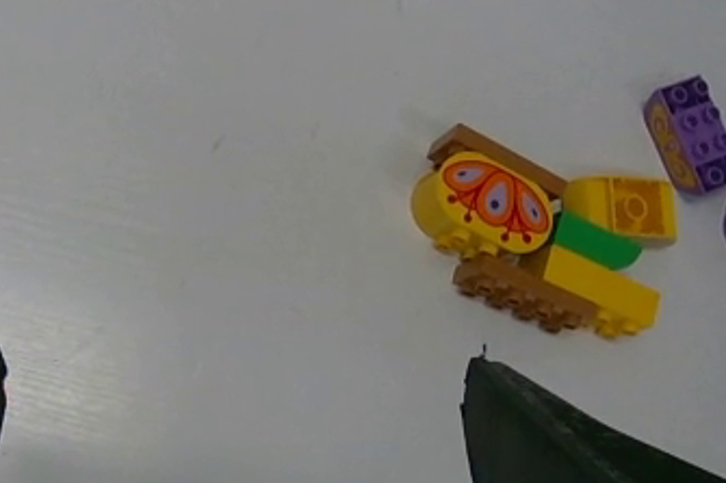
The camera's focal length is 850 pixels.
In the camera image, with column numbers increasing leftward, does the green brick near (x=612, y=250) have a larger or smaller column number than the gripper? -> Smaller.
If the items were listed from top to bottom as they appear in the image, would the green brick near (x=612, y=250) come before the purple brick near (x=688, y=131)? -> No.
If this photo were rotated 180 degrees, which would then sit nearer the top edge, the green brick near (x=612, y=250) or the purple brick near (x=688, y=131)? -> The green brick.
